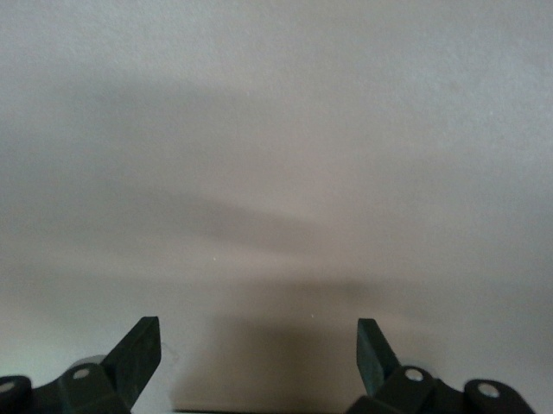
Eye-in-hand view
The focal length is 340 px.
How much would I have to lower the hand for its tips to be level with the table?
~111 millimetres
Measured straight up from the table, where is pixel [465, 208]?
~0 millimetres
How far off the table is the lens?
~243 millimetres
